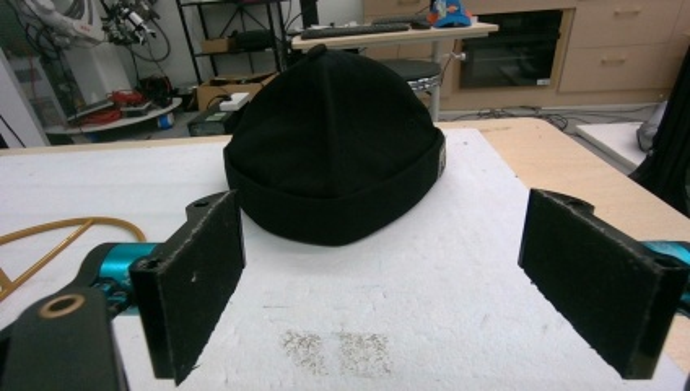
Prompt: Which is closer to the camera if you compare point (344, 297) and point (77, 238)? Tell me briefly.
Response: Closer: point (344, 297)

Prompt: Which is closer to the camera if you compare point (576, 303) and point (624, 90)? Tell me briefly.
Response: Closer: point (576, 303)

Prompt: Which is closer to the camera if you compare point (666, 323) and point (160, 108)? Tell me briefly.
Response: Closer: point (666, 323)

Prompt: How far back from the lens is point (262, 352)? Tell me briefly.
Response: Roughly 6.8 inches from the viewpoint.

